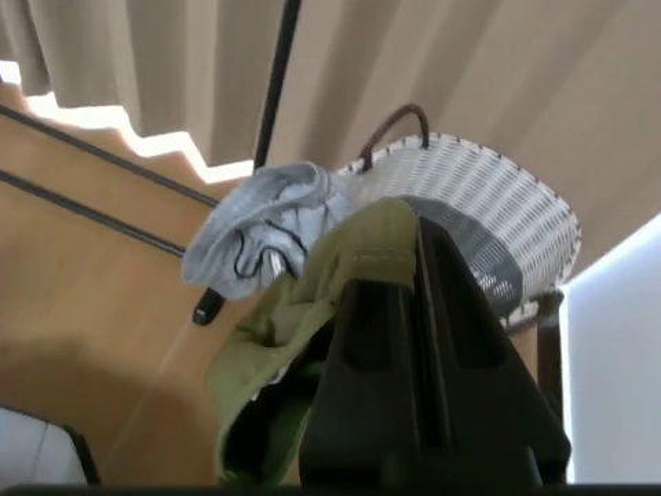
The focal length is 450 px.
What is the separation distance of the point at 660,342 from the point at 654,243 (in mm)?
189

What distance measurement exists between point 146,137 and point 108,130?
0.087 meters

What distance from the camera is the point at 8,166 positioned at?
951mm

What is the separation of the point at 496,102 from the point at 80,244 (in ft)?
2.784

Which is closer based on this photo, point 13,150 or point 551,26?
point 551,26

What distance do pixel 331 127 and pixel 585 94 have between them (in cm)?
50.4

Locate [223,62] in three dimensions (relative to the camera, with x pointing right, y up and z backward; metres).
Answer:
(-0.213, 0.375, -0.927)

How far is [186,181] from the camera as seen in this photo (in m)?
1.044

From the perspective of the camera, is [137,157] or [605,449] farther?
[137,157]

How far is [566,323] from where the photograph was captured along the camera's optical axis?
1.019m

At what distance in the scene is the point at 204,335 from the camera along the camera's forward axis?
87.2 cm

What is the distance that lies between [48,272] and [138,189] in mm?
241

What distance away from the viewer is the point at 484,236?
0.846 metres

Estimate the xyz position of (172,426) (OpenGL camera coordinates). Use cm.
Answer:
(-26.5, -30.4, -78.4)

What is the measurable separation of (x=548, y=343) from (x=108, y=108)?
1.163 meters

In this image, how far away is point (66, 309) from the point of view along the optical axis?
32.94 inches

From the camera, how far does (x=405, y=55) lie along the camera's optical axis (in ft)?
2.638

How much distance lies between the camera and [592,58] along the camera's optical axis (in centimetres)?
73.3

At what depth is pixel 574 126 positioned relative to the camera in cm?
84.4

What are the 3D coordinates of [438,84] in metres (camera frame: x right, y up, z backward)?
(0.207, 0.310, -0.835)

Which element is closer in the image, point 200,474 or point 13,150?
point 200,474
